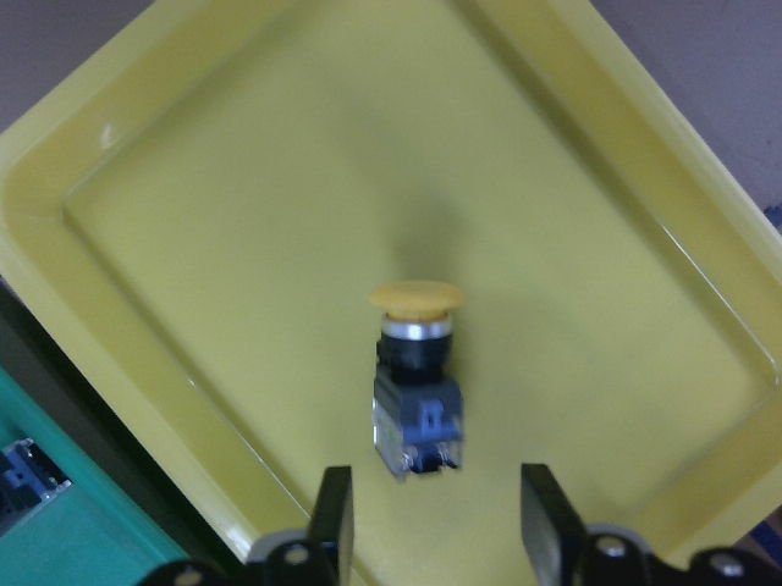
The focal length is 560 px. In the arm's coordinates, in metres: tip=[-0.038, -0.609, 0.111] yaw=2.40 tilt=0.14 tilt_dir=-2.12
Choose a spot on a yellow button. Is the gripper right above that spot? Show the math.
Yellow button: at (416, 380)
Going straight down, the gripper lands at: (429, 448)
Error right in the picture: about -0.004 m
Error up in the picture: about 0.027 m
Picture right, in the arm's axes = (cos(yaw), sin(yaw)) = (cos(2.40), sin(2.40)) = (-0.737, 0.675)
Picture up, in the arm's axes = (-sin(yaw), cos(yaw)) = (-0.675, -0.737)
Move = error right * picture right + error up * picture up = -0.004 * (-0.737, 0.675) + 0.027 * (-0.675, -0.737) = (-0.015, -0.023) m
Goal = tip + move = (-0.038, -0.609) + (-0.015, -0.023) = (-0.053, -0.632) m
Distance to move = sqrt((-0.015)^2 + (-0.023)^2) = 0.027 m
Lined up (within 0.02 m)? 0.027 >= 0.02, so no
